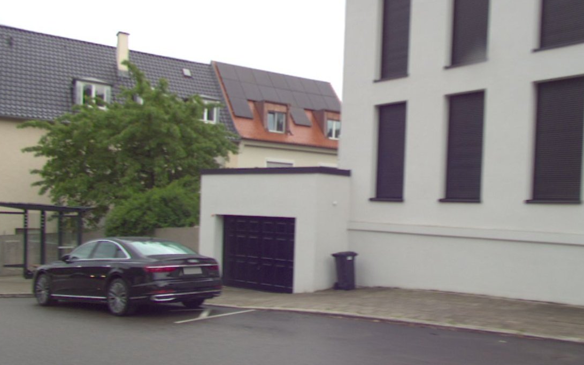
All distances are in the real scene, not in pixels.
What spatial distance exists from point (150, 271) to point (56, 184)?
13109mm

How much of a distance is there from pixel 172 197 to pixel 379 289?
8.14 meters

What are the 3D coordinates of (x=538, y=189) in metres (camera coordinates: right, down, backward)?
(4.85, 0.12, -10.03)

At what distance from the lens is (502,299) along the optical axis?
1006cm

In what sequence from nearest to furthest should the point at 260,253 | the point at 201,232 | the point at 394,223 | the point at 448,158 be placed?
the point at 448,158 < the point at 394,223 < the point at 260,253 < the point at 201,232

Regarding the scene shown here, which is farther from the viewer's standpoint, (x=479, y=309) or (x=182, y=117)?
(x=182, y=117)

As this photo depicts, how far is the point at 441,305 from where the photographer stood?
9.49m

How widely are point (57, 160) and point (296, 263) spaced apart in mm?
16794

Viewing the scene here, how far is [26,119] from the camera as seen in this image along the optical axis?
82.4 feet

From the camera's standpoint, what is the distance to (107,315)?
10595 millimetres

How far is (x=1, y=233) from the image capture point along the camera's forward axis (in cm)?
2494

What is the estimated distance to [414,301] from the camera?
10.3m

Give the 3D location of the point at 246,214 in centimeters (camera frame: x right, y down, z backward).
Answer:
(-120, 84, -1467)

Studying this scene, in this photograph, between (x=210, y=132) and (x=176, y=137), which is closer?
(x=176, y=137)

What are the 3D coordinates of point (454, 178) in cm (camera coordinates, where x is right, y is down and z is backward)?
(362, -10, -1160)

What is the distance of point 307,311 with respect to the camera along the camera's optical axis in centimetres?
988

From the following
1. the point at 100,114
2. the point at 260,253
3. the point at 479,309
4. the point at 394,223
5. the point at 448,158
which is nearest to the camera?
the point at 479,309

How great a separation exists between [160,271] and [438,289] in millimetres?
5898

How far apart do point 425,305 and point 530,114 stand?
4.16 m

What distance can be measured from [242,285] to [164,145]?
712 centimetres

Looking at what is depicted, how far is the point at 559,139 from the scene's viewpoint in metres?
9.76

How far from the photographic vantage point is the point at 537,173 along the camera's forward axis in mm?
10000

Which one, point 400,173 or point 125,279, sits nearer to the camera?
point 125,279
